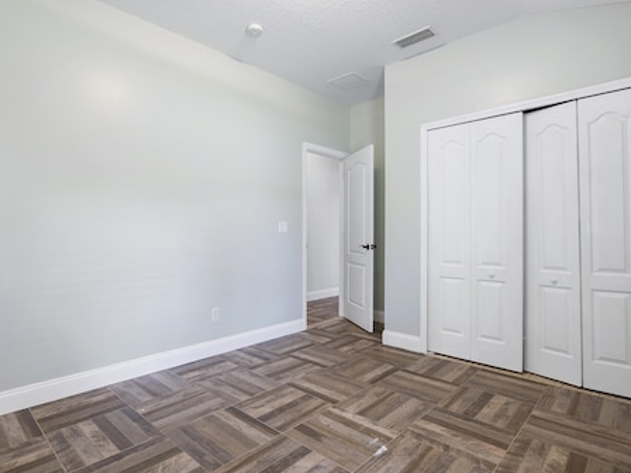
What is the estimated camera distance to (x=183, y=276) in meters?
3.09

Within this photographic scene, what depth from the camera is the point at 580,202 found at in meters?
2.69

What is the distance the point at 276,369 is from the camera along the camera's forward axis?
299 centimetres

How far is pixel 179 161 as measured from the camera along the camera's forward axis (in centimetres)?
307

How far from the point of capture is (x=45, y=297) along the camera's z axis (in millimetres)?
2335

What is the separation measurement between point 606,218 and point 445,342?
1.56m

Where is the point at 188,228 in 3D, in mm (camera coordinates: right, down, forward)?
(-1108, -67, 3125)

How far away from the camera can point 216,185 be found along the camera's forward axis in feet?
11.0

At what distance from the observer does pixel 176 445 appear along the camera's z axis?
190 cm

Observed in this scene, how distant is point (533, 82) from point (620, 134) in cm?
71

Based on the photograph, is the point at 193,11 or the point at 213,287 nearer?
the point at 193,11

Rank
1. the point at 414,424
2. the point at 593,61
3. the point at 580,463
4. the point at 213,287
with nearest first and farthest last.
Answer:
1. the point at 580,463
2. the point at 414,424
3. the point at 593,61
4. the point at 213,287

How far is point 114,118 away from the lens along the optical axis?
2.67 meters

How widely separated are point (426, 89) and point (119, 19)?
261cm

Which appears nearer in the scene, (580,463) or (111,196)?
(580,463)

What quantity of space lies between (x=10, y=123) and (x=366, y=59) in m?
2.90

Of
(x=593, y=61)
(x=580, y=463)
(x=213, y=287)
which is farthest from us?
(x=213, y=287)

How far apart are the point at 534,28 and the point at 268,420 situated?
3.37m

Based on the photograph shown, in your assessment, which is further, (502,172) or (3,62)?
(502,172)

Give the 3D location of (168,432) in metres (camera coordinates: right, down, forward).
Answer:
(-0.83, 1.10, 2.03)

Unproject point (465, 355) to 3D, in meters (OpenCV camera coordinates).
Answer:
(1.29, 1.03, 3.24)

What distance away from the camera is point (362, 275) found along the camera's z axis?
431cm

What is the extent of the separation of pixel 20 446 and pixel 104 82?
2.35m
